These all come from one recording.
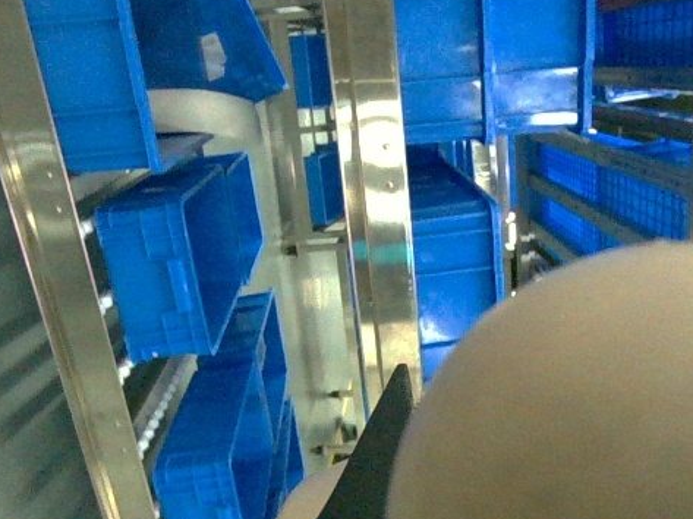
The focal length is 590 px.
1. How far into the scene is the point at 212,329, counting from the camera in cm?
Approximately 129.1 centimetres
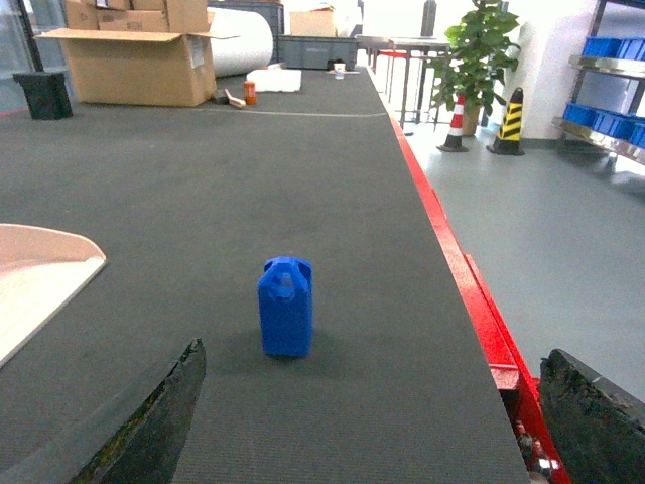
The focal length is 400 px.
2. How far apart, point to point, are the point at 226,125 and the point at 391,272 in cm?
Approximately 93.8 centimetres
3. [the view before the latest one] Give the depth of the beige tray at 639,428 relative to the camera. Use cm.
Approximately 5.6 centimetres
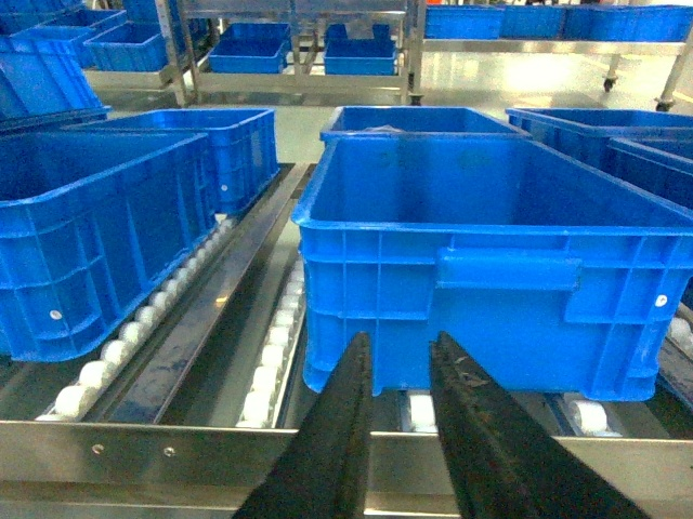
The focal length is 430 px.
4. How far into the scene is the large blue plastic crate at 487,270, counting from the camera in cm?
Approximately 32.0 centimetres
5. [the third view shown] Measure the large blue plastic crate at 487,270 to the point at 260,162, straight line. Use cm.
Approximately 77.5 centimetres
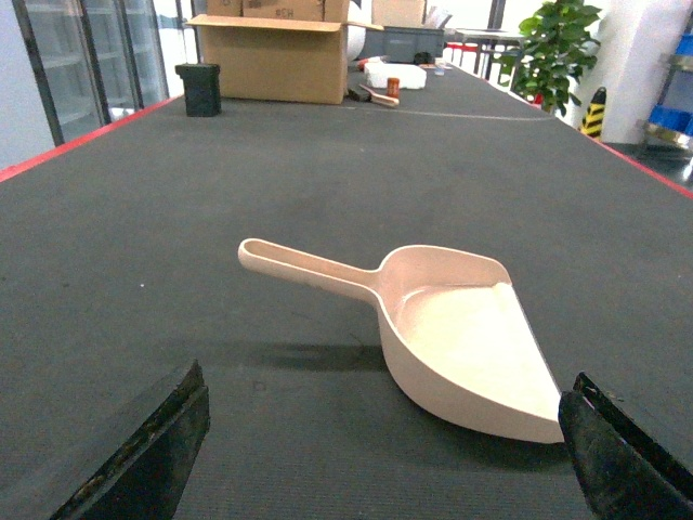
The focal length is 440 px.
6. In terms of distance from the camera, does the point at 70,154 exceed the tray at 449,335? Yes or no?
Yes
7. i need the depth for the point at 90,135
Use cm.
Approximately 107.4 centimetres
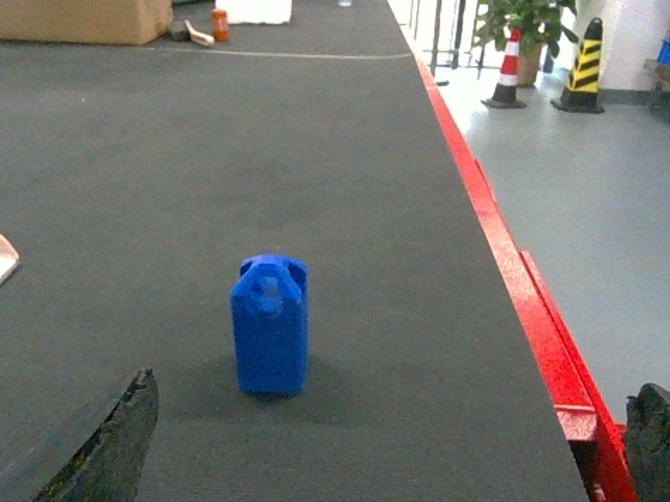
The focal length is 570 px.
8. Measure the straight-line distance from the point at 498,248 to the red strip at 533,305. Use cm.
Approximately 10.2 centimetres
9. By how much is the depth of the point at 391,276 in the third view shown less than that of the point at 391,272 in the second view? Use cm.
19.1 centimetres
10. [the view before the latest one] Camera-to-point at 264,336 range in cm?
Approximately 42.7 centimetres
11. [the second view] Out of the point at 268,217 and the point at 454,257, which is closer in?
The point at 454,257
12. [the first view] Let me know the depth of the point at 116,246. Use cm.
Approximately 114.5 centimetres
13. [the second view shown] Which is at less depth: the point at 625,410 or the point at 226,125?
The point at 625,410
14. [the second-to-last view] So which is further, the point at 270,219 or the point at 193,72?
The point at 193,72
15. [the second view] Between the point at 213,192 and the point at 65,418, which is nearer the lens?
The point at 65,418
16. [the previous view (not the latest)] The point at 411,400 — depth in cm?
Approximately 35.6 centimetres
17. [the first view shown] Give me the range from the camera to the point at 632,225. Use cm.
Approximately 121.2 centimetres
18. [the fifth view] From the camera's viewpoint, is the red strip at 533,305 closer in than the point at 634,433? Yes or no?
No
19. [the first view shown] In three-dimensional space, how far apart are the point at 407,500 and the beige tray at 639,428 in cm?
Approximately 3.1 centimetres
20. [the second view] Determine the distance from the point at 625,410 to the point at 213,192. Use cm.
Approximately 77.5 centimetres
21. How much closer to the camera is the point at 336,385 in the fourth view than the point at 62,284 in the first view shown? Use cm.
69.0 centimetres
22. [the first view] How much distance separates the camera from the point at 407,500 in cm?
Approximately 7.4 centimetres
